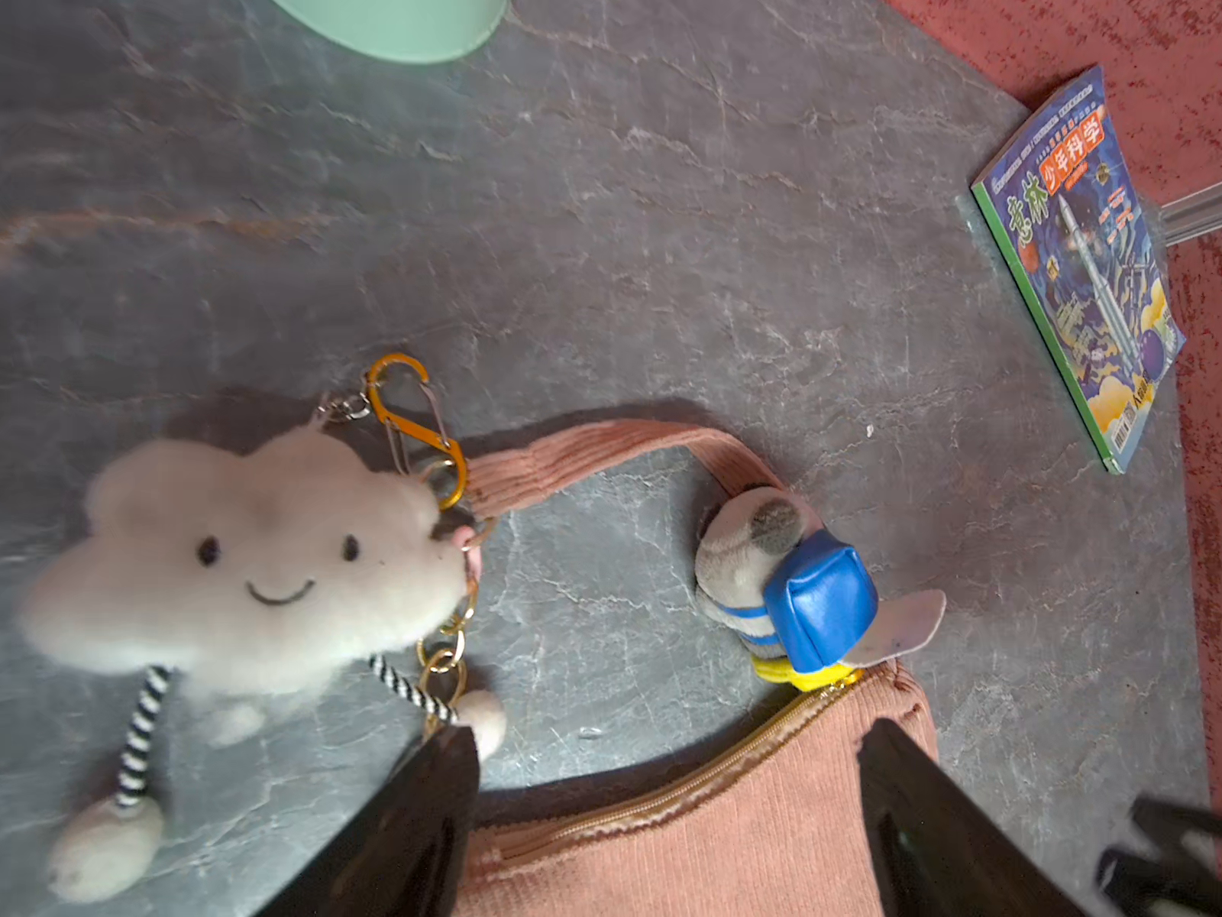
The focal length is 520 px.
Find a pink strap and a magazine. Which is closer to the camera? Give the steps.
Pink strap: at (515, 479), depth ≈ 19.7 cm
Magazine: at (1055, 192), depth ≈ 42.0 cm
Comparison: 19.7 < 42.0
Closer: pink strap
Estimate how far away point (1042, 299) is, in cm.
39.5
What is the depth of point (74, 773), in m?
0.14
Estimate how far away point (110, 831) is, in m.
0.14
